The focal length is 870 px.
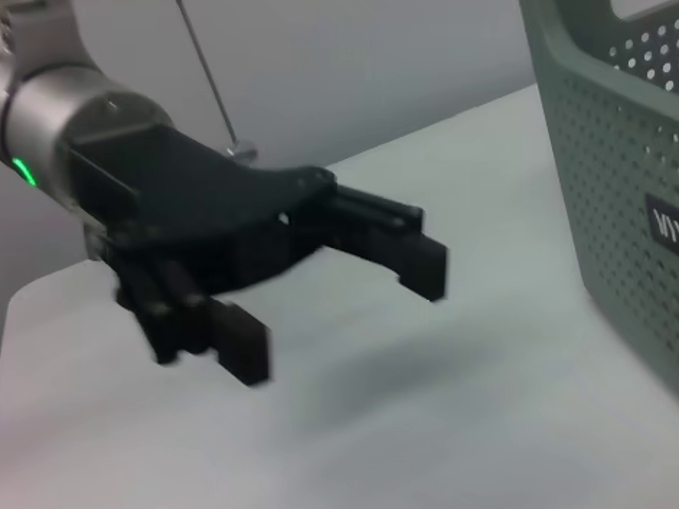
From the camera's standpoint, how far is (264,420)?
1.577 feet

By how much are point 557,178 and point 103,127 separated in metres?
0.356

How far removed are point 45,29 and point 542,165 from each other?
0.382m

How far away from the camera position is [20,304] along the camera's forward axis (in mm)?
731

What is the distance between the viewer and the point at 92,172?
1.172 feet

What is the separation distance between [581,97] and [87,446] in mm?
342

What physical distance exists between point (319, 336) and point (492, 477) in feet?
0.592

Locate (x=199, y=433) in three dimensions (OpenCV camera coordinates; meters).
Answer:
(-0.078, 0.100, 0.490)

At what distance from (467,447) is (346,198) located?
0.137 m

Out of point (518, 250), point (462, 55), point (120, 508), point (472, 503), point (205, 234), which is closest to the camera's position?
point (205, 234)

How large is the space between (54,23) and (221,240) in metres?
0.144

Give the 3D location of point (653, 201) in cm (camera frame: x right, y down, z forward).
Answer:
(11.9, -2.0, 32.8)

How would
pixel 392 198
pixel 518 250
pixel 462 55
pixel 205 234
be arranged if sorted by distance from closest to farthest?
pixel 205 234 → pixel 518 250 → pixel 392 198 → pixel 462 55

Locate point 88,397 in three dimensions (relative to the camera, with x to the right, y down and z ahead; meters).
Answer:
(-0.159, 0.091, 0.566)

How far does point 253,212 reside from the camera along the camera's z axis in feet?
1.072

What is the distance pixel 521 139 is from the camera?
708mm

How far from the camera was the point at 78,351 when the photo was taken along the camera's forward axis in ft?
2.059

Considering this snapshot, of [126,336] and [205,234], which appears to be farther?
[126,336]

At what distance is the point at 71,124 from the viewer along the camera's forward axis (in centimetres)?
37.4

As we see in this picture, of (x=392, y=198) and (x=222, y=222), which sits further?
(x=392, y=198)

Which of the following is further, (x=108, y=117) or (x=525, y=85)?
(x=525, y=85)

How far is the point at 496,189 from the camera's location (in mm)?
641

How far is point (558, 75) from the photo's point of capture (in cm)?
37.0
